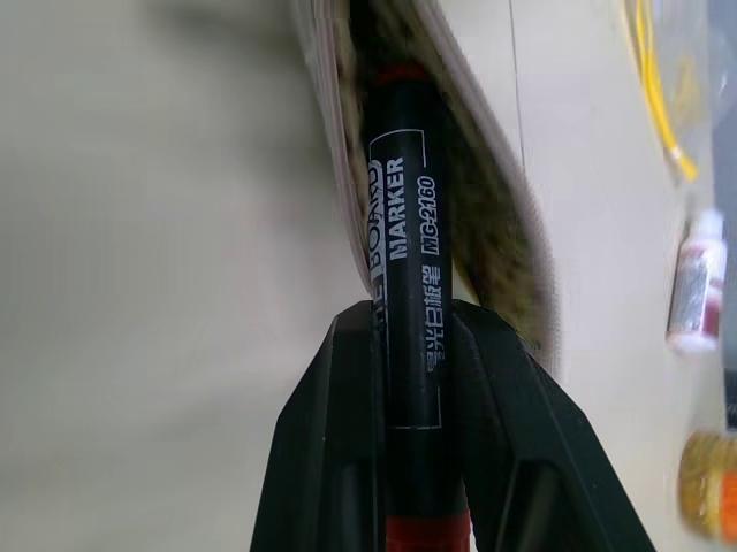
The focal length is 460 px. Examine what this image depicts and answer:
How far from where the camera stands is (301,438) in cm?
6.2

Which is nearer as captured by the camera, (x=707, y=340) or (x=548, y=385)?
(x=548, y=385)

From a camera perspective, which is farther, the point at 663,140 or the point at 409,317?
the point at 663,140

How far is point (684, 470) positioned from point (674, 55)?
1.339 feet

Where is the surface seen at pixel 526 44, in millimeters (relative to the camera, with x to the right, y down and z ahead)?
(102, -146, 284)

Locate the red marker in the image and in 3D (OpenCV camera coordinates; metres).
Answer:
[403,311], at (0.007, 0.007, 0.087)

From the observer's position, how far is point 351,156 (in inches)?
4.00

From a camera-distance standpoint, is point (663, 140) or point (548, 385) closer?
point (548, 385)

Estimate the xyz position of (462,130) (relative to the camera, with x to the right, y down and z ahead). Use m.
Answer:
(0.022, -0.032, 0.100)

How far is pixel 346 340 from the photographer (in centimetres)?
8.0

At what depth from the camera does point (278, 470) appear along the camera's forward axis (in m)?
0.06

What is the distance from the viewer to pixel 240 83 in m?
0.15

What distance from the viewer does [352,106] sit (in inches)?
3.96

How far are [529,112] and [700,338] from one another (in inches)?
11.59

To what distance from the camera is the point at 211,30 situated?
145mm

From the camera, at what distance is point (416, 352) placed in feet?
0.28

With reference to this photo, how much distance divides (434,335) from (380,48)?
0.203 ft

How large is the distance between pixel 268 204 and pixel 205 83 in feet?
0.14
